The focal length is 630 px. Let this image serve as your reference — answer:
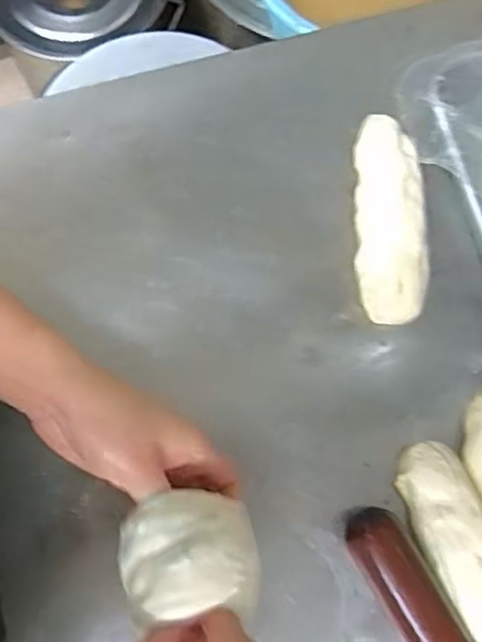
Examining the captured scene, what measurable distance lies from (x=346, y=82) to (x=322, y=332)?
0.214 meters

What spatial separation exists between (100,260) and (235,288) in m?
0.106

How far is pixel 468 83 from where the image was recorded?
494 mm

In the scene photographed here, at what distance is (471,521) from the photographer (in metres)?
0.422

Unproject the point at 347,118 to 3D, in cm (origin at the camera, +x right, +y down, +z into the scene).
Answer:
(8.6, -16.3, 52.9)

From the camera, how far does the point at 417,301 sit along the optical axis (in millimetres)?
478

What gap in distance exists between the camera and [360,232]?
0.502 m

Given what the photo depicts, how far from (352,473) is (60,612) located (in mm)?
401

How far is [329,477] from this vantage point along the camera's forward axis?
18.02 inches

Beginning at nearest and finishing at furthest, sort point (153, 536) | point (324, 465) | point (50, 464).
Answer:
point (153, 536) < point (324, 465) < point (50, 464)

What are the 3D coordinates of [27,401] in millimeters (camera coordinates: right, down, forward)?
(-118, 45, 341)

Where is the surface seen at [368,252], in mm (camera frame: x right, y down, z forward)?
(96, -50, 486)

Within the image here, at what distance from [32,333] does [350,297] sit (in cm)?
25.2

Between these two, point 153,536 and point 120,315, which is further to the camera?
point 120,315

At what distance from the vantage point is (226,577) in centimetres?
31.2

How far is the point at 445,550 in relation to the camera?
423mm

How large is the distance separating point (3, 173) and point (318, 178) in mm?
247

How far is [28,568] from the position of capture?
26.39 inches

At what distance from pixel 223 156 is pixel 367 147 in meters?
0.114

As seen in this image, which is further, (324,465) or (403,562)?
(324,465)

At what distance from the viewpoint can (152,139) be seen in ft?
1.715

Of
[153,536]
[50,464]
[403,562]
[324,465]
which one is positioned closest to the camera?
[153,536]
